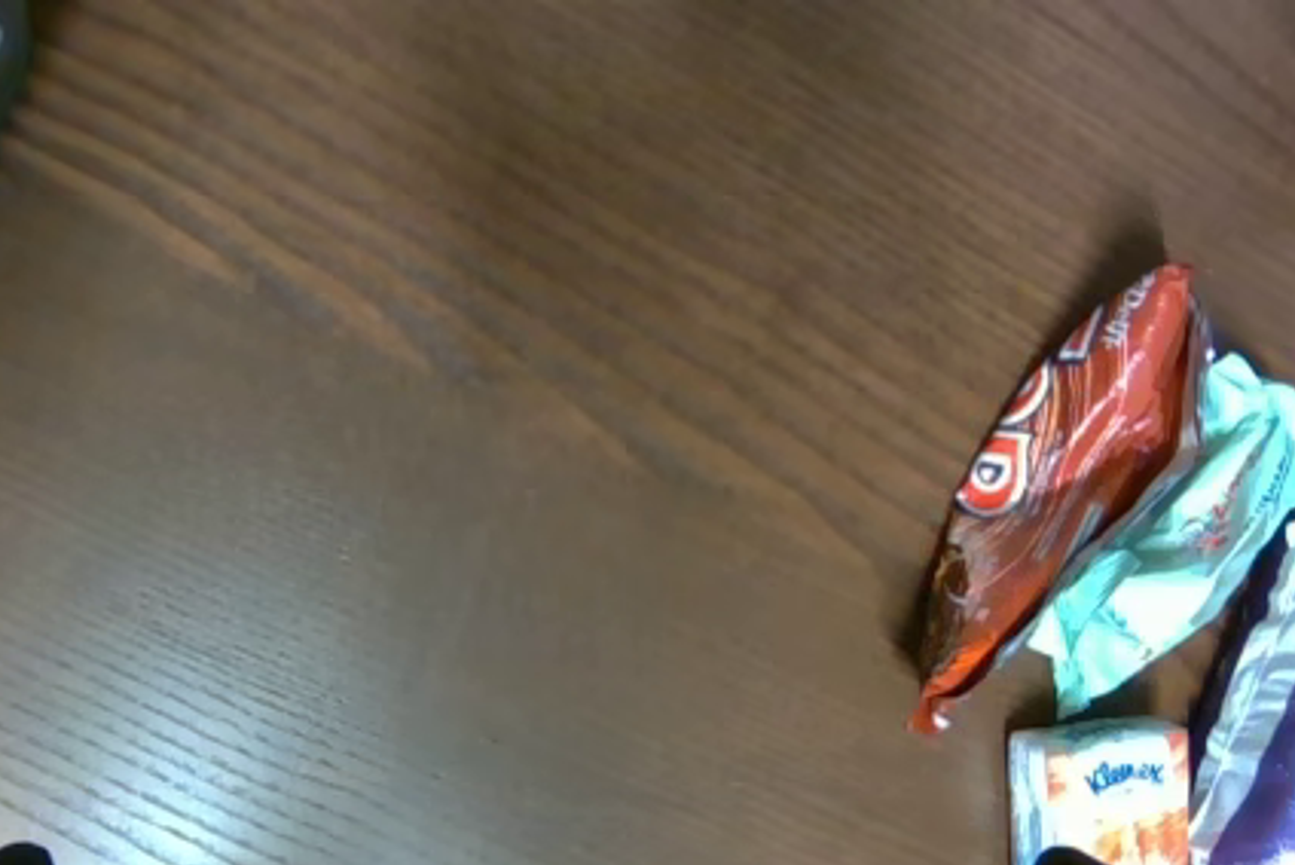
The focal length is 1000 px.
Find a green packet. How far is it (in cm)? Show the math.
Location: (1149, 585)
Edge pixels: (1062, 717), (1292, 389)
Size in pixels = sqrt((1292 - 1062)**2 + (717 - 389)**2) = 401 px
Real size ~ 12.6 cm
Depth = focal length * real size / size in pixels = 1000 * 12.6 / 401 = 31.4 cm
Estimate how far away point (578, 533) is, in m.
0.32
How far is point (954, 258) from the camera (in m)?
0.33
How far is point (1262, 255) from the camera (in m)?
0.34
